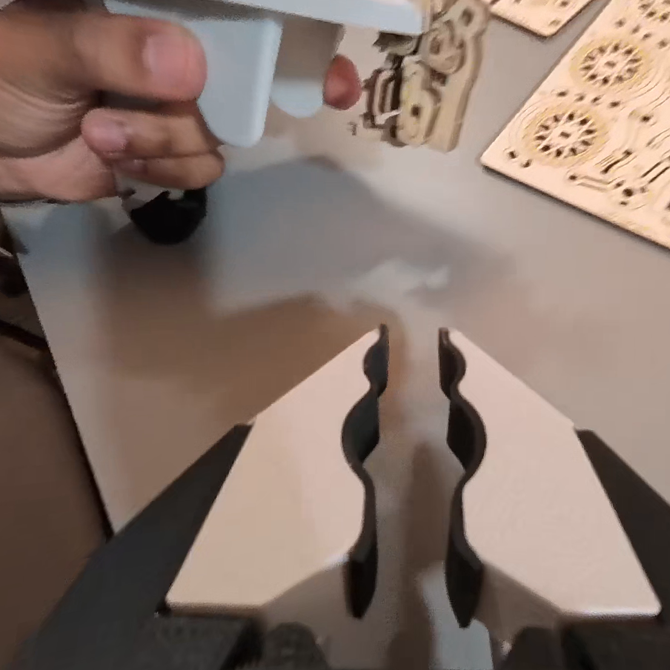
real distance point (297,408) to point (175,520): 3 cm
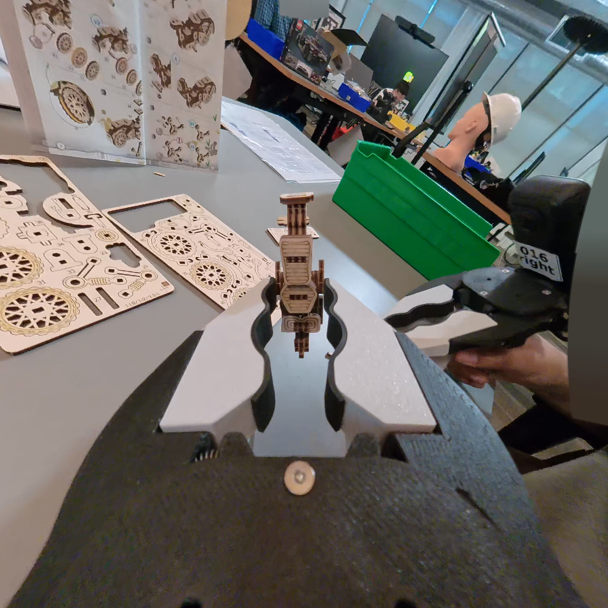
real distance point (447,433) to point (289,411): 13 cm
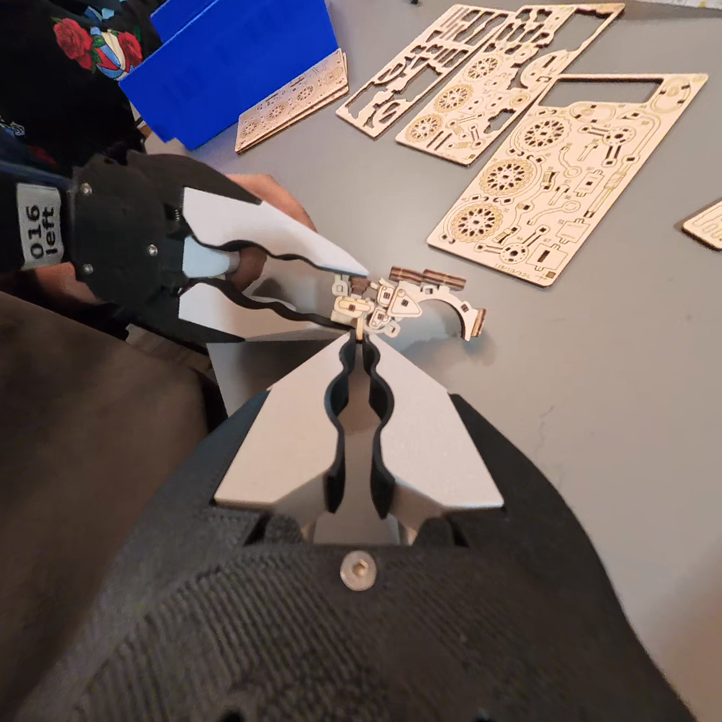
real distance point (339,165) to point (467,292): 21 cm
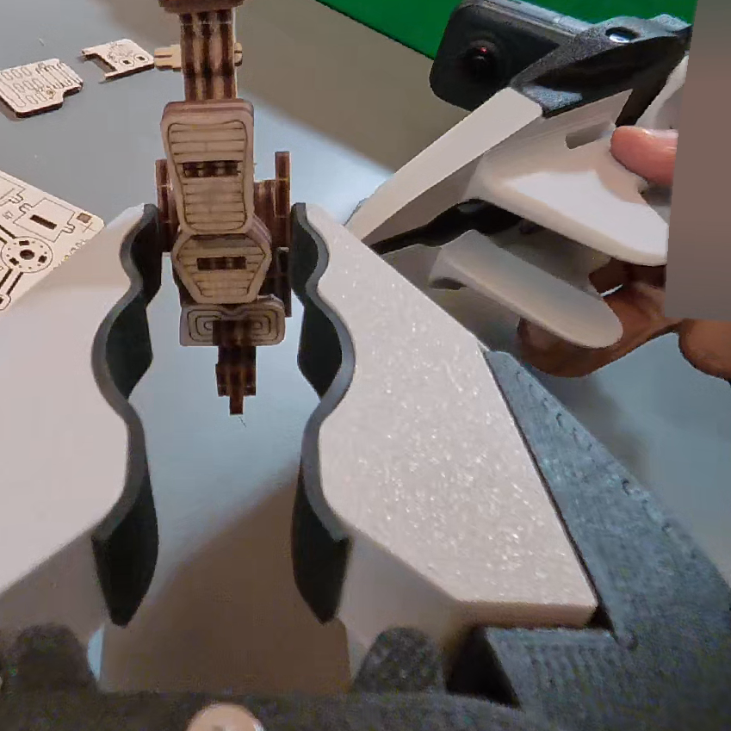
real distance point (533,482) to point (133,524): 4 cm
